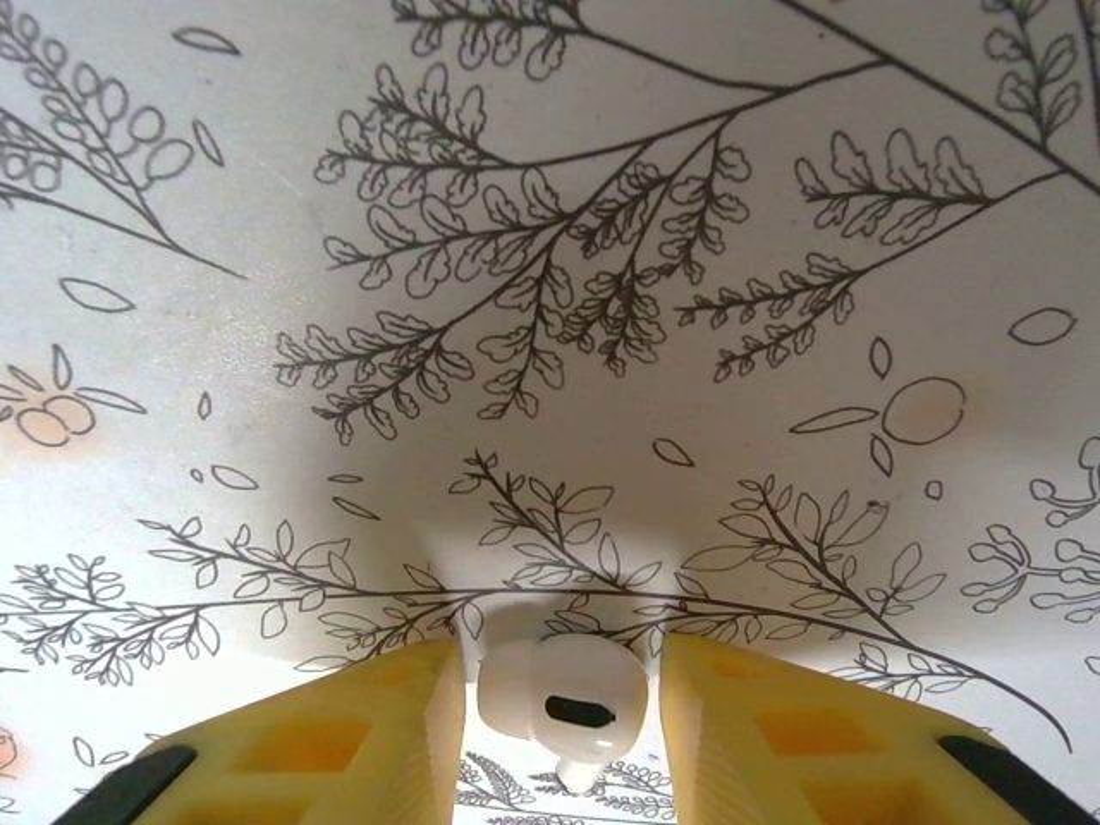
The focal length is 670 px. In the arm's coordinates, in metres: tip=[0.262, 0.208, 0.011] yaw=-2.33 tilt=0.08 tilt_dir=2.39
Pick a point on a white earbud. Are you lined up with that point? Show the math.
White earbud: at (561, 696)
Going straight down, the gripper lands at: (563, 667)
Error right in the picture ≈ -0.001 m
Error up in the picture ≈ 0.002 m
Picture right, in the arm's axes = (cos(yaw), sin(yaw)) = (cos(-2.33), sin(-2.33)) = (-0.688, -0.725)
Picture up, in the arm's axes = (-sin(yaw), cos(yaw)) = (0.725, -0.688)
Move = error right · picture right + error up · picture up = -0.001 · (-0.688, -0.725) + 0.002 · (0.725, -0.688) = (0.002, -0.001) m
New position = tip + move = (0.262, 0.208) + (0.002, -0.001) = (0.264, 0.207) m
Length of the move = √(0.002² + (-0.001)²) = 0.002 m
Lined up (within 0.02 m)? 0.002 < 0.02, so yes
